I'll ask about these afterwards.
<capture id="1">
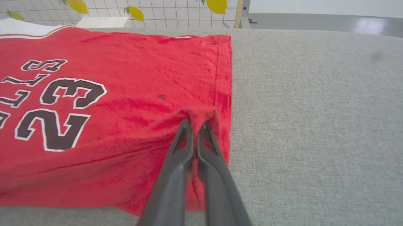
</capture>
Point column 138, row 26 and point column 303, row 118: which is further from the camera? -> point column 138, row 26
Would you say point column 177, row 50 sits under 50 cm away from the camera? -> yes
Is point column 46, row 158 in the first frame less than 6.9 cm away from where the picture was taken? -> no
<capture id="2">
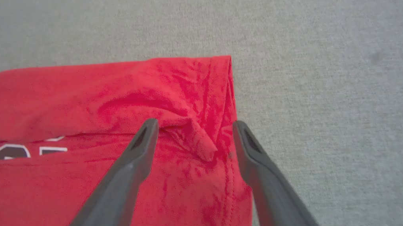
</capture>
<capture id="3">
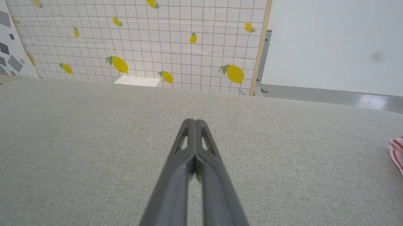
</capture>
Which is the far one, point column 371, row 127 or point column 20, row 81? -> point column 20, row 81
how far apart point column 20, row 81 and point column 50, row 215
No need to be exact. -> 51 cm
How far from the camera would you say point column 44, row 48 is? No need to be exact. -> 99 cm
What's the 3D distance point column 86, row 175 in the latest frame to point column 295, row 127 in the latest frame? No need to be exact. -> 34 cm
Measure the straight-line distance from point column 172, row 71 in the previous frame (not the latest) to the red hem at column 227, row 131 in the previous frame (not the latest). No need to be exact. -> 7 cm
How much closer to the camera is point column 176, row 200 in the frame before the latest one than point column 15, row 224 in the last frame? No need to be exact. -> 5 cm
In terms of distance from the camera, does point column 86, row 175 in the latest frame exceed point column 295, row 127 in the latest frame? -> no
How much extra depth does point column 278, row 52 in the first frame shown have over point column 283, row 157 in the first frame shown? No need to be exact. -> 11 cm
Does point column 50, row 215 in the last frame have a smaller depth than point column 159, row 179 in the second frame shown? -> no
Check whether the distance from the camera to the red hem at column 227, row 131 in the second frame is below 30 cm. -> yes
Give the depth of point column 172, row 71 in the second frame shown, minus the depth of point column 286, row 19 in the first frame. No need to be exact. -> -80 cm
